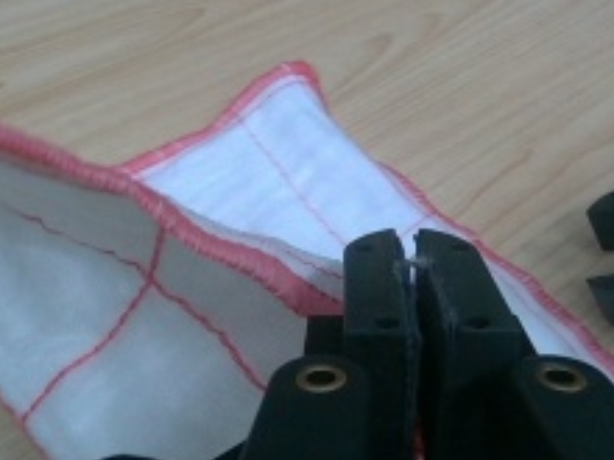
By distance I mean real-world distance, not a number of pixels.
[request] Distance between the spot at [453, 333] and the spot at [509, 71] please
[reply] 256 millimetres
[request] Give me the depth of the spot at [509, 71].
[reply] 300 millimetres from the camera.
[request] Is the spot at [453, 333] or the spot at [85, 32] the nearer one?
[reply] Should be the spot at [453, 333].
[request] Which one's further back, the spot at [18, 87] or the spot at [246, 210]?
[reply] Farther: the spot at [18, 87]
